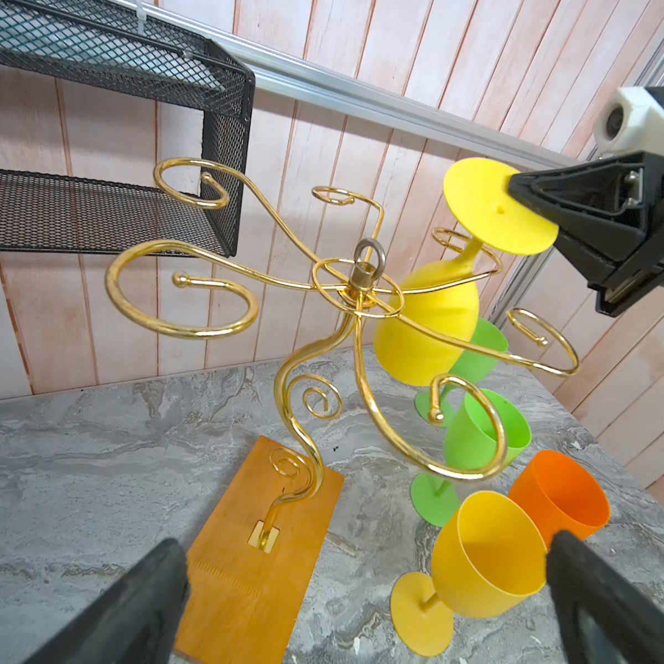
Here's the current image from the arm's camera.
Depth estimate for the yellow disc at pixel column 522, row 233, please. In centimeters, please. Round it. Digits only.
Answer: 21
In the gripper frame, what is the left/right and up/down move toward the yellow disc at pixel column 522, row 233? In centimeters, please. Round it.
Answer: 9 to the right / 4 up
